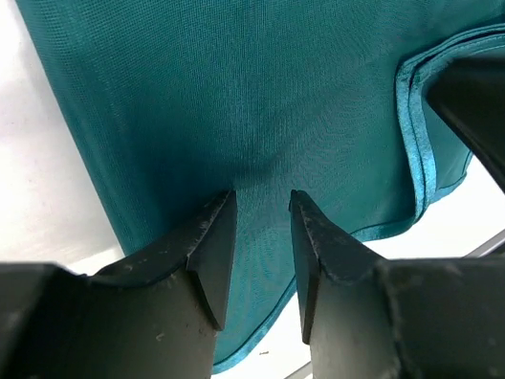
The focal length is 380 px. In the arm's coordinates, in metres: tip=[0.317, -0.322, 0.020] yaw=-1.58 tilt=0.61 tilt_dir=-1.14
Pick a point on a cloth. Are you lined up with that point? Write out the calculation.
Cloth: at (252, 57)
Going straight down, the gripper lands at: (255, 187)
Offset right in the picture ~ 0.000 m
Offset up in the picture ~ 0.056 m
Picture right, in the arm's axes = (cos(yaw), sin(yaw)) = (cos(-1.58), sin(-1.58)) = (-0.009, -1.000)
Picture up, in the arm's axes = (-sin(yaw), cos(yaw)) = (1.000, -0.009)
Move = offset right * picture right + offset up * picture up = 0.000 * (-0.009, -1.000) + 0.056 * (1.000, -0.009) = (0.056, -0.001) m
New position = tip + move = (0.317, -0.322) + (0.056, -0.001) = (0.373, -0.323) m
Length of the move = sqrt(0.056**2 + (-0.001)**2) = 0.056 m
Lined up (within 0.02 m)? 0.056 >= 0.02, so no
